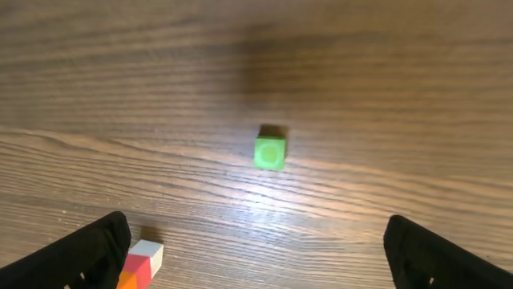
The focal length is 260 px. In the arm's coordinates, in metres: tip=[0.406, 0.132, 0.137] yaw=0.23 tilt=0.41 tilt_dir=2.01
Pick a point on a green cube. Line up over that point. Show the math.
Green cube: at (269, 151)
Going straight down, the gripper lands at: (270, 170)
Offset right in the image ≈ -0.001 m
Offset up in the image ≈ 0.017 m
Image right, in the arm's axes = (cos(yaw), sin(yaw)) = (cos(0.23), sin(0.23)) = (0.974, 0.228)
Image up, in the arm's axes = (-sin(yaw), cos(yaw)) = (-0.228, 0.974)
Move = offset right × image right + offset up × image up = -0.001 × (0.974, 0.228) + 0.017 × (-0.228, 0.974) = (-0.005, 0.016) m
Goal = tip + move = (0.406, 0.132) + (-0.005, 0.016) = (0.401, 0.148) m
Length of the move = √((-0.005)² + 0.016²) = 0.017 m
Lined up before the move (within 0.02 m)? 0.017 < 0.02, so yes
